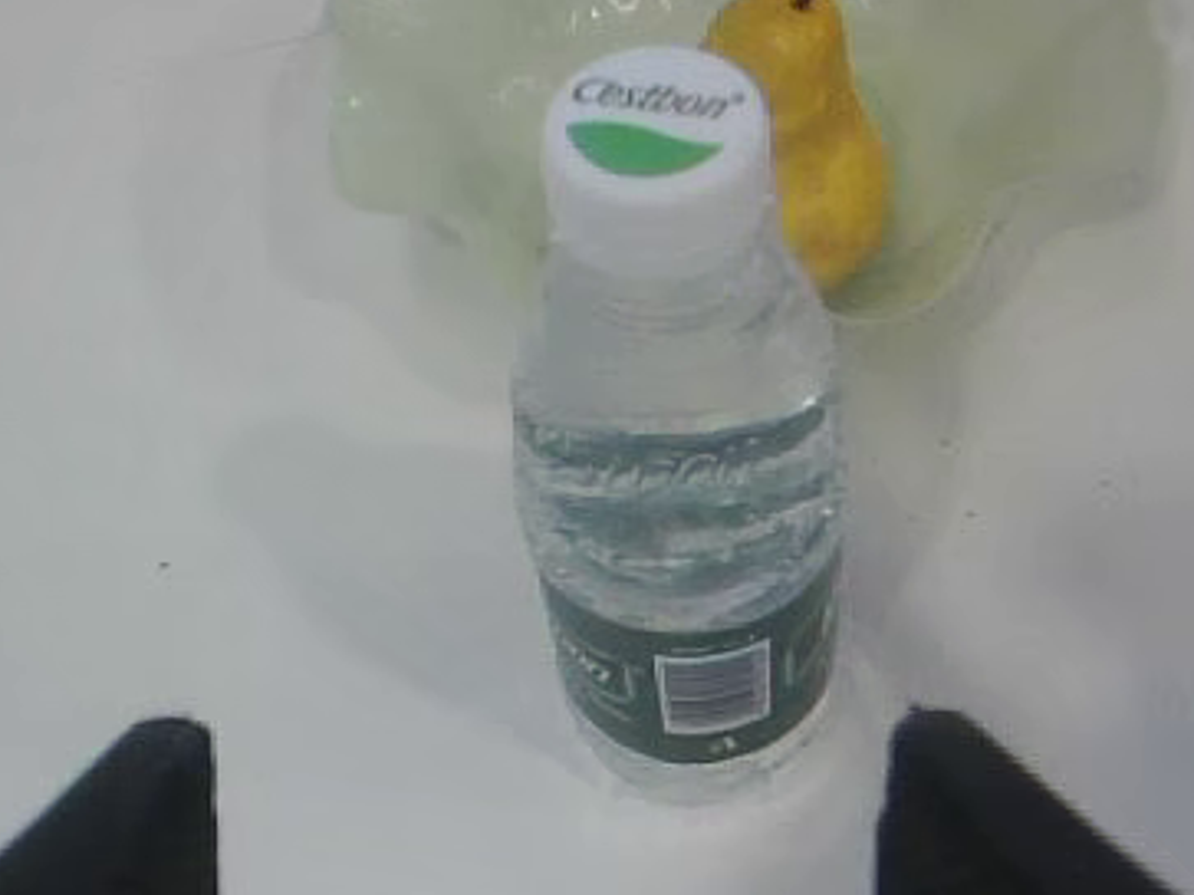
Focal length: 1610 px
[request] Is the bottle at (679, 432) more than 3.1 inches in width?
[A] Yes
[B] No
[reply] B
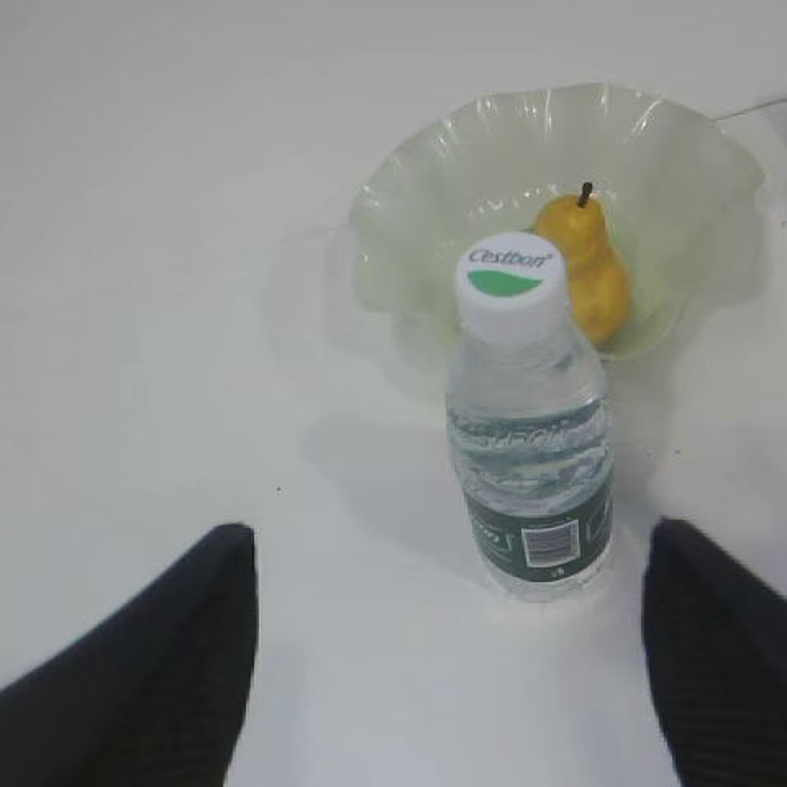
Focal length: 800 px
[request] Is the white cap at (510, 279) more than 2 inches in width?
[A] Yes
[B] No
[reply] B
